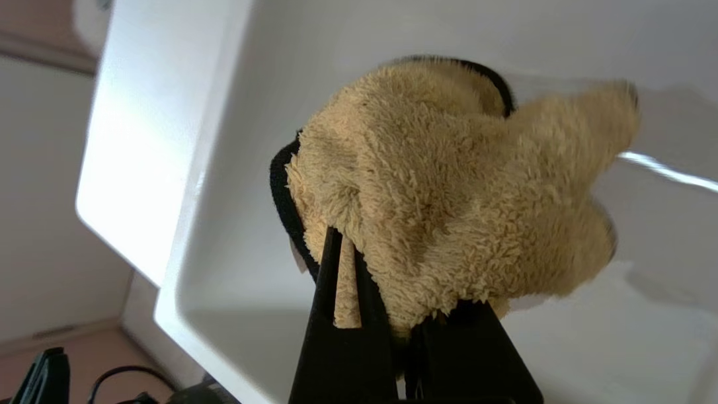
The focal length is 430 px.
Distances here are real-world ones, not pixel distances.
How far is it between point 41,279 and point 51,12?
920 mm

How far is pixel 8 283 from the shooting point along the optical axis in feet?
4.706

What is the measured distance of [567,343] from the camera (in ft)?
0.794

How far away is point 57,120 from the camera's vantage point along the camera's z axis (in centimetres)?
134.0

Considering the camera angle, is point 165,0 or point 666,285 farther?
point 165,0

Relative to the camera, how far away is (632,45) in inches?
8.99

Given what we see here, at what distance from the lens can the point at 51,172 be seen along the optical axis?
4.560ft

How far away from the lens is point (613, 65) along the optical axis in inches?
9.17

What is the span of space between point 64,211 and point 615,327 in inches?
67.02

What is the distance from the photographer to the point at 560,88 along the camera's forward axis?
0.245 m

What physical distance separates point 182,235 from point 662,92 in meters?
0.281

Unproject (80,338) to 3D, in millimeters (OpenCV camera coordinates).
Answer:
(-1141, 561, 1701)

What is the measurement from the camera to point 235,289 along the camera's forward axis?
0.288 meters

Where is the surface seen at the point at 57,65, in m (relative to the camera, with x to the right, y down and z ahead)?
(-0.922, -0.415, 1.282)

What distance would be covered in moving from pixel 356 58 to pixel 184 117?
16.7 centimetres

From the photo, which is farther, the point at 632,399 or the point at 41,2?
the point at 41,2

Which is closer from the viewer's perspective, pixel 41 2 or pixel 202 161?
pixel 202 161
